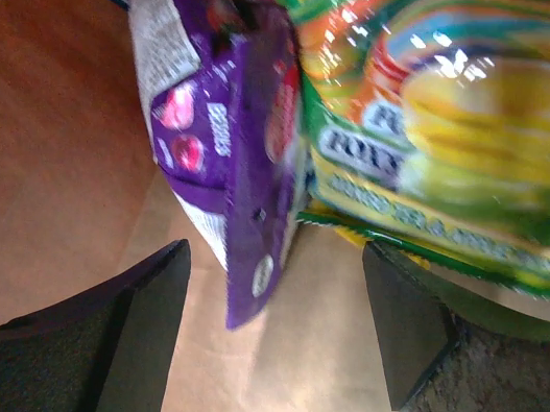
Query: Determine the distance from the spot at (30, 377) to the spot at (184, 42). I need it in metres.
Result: Approx. 0.09 m
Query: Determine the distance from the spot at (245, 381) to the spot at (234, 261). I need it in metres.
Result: Approx. 0.08 m
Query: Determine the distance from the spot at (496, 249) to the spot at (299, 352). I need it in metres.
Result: Approx. 0.10 m
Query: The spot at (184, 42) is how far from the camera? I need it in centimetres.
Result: Approx. 12 cm
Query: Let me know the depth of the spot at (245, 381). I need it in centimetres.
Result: Approx. 19 cm
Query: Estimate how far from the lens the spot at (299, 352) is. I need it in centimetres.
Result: Approx. 18 cm
